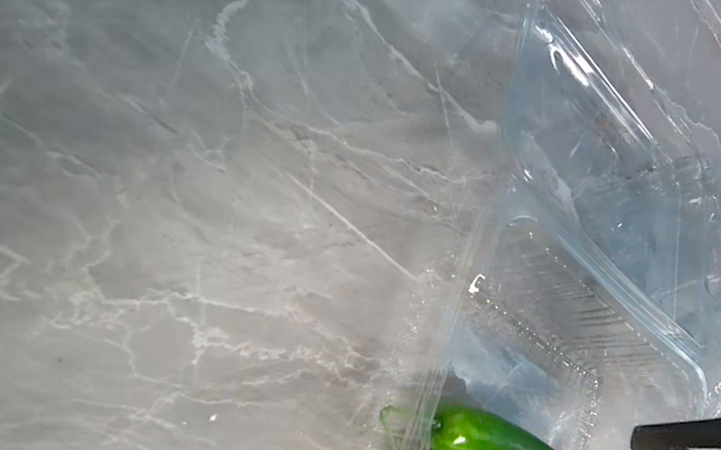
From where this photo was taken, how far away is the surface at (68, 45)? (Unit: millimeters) 196 millimeters
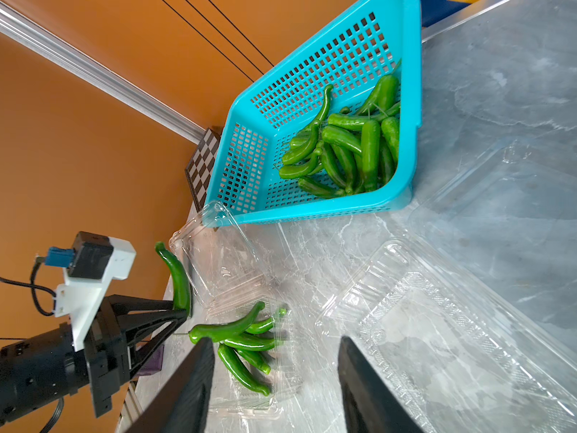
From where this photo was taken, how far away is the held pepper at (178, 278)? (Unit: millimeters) 293 millimeters
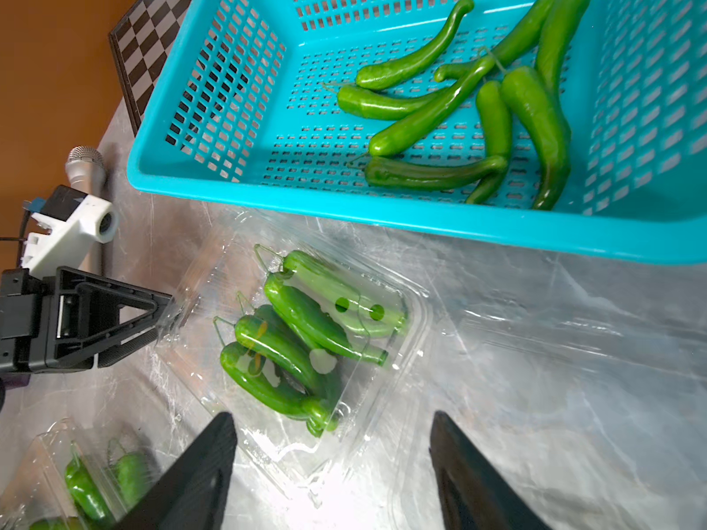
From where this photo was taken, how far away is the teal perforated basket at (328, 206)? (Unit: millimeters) 151 millimeters
